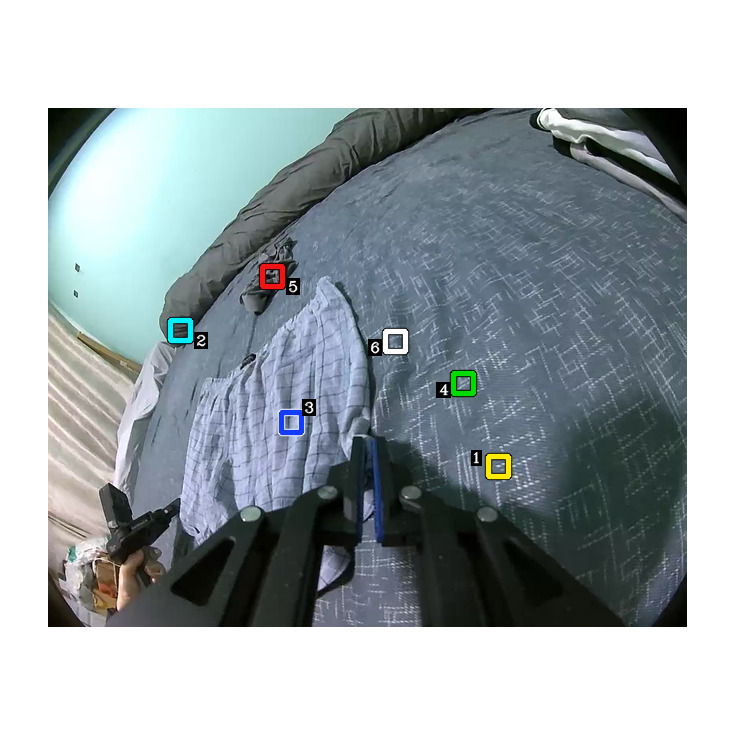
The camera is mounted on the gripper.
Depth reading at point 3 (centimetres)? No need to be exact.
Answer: 18
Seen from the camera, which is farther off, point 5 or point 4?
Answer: point 5
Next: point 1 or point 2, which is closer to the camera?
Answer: point 1
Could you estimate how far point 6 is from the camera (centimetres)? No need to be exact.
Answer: 17
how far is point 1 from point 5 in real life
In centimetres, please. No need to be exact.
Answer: 46
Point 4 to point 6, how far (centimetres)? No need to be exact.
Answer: 6
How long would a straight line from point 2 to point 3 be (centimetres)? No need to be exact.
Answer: 114
